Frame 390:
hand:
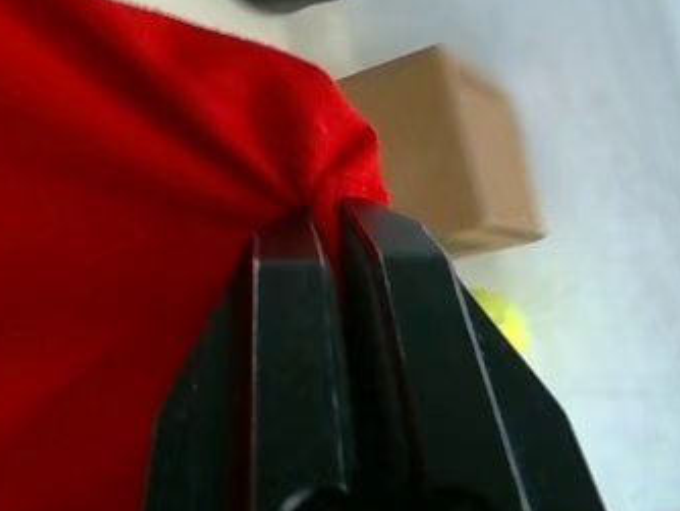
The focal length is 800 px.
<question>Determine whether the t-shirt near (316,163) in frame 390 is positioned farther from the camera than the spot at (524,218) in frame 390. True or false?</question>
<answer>False.</answer>
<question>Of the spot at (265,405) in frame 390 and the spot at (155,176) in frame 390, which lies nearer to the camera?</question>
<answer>The spot at (265,405) in frame 390.</answer>
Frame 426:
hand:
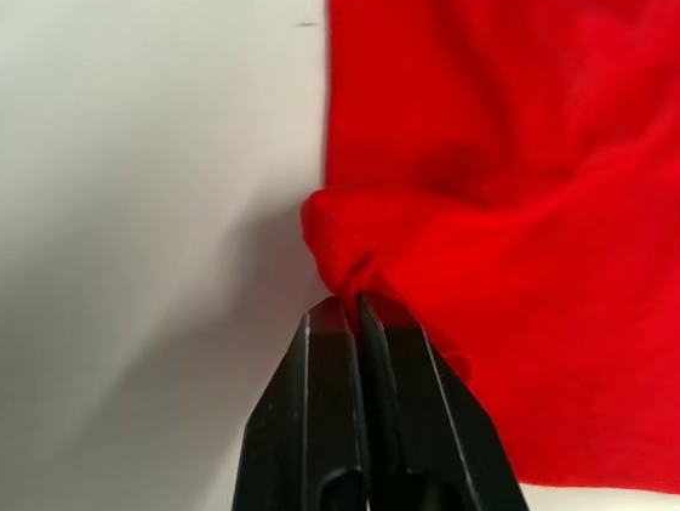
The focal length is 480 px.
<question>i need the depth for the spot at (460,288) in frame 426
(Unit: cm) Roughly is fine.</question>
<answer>12 centimeters.</answer>
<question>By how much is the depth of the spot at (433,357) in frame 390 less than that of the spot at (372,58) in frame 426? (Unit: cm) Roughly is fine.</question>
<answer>7 centimeters.</answer>
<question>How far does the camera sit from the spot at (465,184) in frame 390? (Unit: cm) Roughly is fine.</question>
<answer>41 centimeters.</answer>
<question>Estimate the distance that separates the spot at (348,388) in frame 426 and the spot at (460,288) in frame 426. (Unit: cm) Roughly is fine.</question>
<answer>6 centimeters.</answer>
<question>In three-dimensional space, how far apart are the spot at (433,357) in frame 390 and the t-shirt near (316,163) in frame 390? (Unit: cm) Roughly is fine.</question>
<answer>4 centimeters.</answer>
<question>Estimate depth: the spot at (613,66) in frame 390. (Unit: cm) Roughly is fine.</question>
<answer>52 centimeters.</answer>
